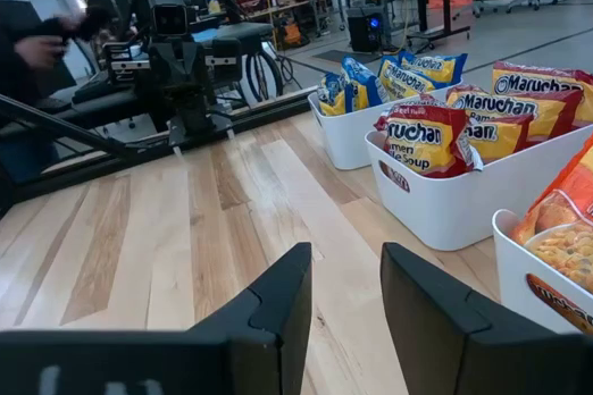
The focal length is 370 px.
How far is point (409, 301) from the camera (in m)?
0.080
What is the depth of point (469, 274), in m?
0.299
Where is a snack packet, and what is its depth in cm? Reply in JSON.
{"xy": [516, 78], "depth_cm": 36.4}
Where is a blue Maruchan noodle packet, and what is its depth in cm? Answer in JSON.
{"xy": [440, 68], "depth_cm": 49.6}
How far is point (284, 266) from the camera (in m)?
0.086
